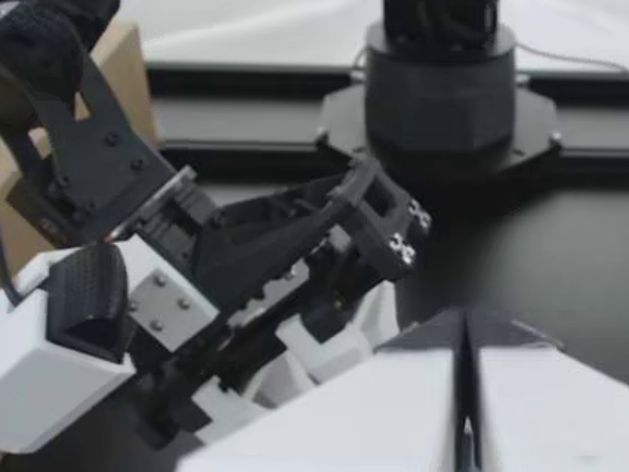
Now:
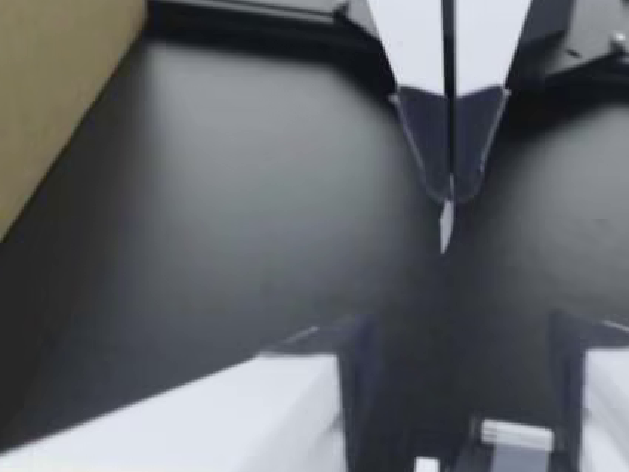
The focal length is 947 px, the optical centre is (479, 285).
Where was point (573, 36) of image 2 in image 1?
[517, 139]
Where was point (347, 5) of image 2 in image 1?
[326, 134]
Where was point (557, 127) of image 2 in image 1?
[515, 213]
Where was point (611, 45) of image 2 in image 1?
[550, 142]
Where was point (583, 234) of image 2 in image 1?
[546, 292]
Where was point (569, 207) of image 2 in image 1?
[531, 273]
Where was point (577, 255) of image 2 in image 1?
[542, 308]
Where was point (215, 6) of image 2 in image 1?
[216, 148]
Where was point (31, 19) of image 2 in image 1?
hidden
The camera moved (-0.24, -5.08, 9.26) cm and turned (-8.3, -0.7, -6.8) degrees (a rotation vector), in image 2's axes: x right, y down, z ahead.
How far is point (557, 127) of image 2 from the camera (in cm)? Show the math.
Match in image 1: (515, 213)
Lens distortion: small
With the camera's turn undone = (515, 213) rotated by (8.3, 0.7, 6.8) degrees = (544, 78)
Parallax in y = 78 − 127 = -49 px
Pixels from centre = 78 − 285 = -207 px
Depth = (focal length × move down − pixels from centre × move ahead) / parallax = (947 × (-5.08) − (-207) × 9.26) / (-49) = (-4810.76 − (-1916.82)) / (-49) = -2893.94 / (-49) = 59.1 cm
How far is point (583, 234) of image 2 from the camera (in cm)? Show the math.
Match in image 1: (546, 292)
Lens distortion: small
With the camera's turn undone = (546, 292) rotated by (8.3, 0.7, 6.8) degrees = (565, 163)
Parallax in y = 163 − 234 = -71 px
Pixels from centre = 163 − 285 = -122 px
Depth = (focal length × move down − pixels from centre × move ahead) / parallax = (947 × (-5.08) − (-122) × 9.26) / (-71) = (-4810.76 − (-1129.72)) / (-71) = -3681.04 / (-71) = 51.8 cm
